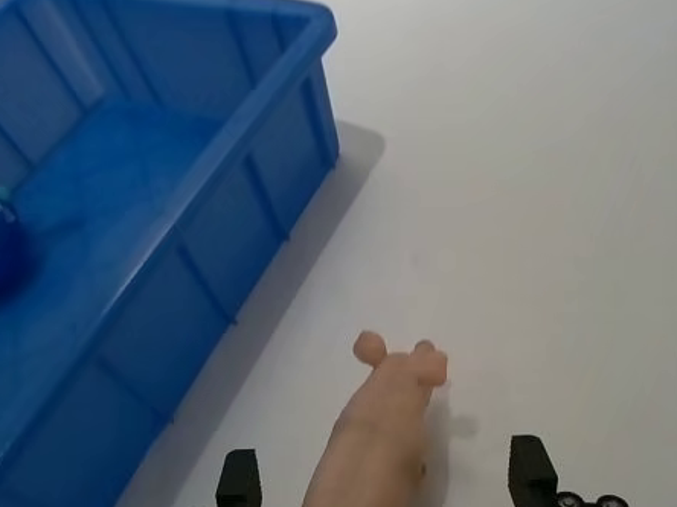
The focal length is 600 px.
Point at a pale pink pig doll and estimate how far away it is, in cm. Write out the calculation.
Location: (372, 440)
Edge pixels: (320, 461), (415, 492)
Apparent span = √((415 − 320)² + (492 − 461)²) = 100 px
Actual span ≈ 2.9 cm
Depth = focal length × actual span / apparent span = 600 × 2.9 / 100 = 17.4 cm
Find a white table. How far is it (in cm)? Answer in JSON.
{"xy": [645, 171], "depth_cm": 27.0}
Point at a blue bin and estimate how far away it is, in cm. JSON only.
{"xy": [263, 157], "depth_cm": 23.5}
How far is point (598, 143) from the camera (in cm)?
28.2
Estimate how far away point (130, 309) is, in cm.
18.9
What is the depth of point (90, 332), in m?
0.176
